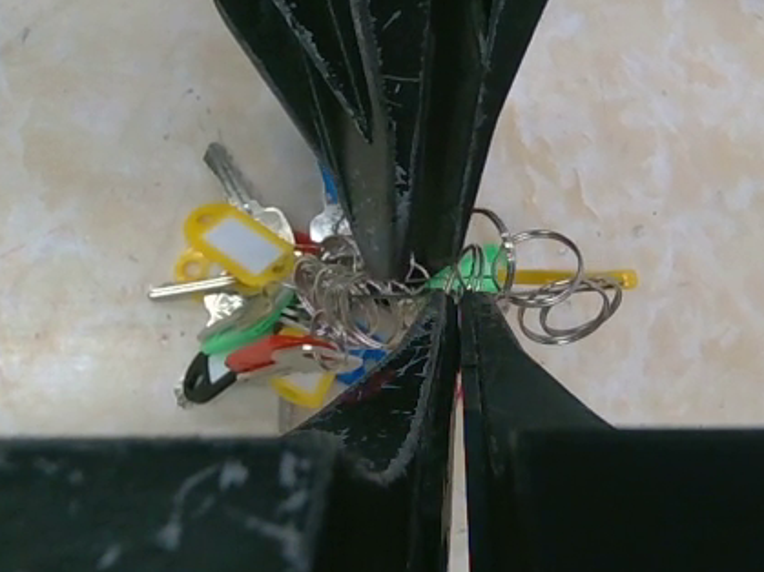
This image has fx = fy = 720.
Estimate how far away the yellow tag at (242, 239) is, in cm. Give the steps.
True span ~ 2.0 cm
Opposite edges: (224, 268), (255, 220)
Span in the image = sqrt((255 - 224)**2 + (268 - 220)**2) = 57 px
Depth = focal length * true span / span in the image = 720 * 2.0 / 57 = 25.3 cm
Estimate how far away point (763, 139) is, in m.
0.42
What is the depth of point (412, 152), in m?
0.14
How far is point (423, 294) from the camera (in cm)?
16.8
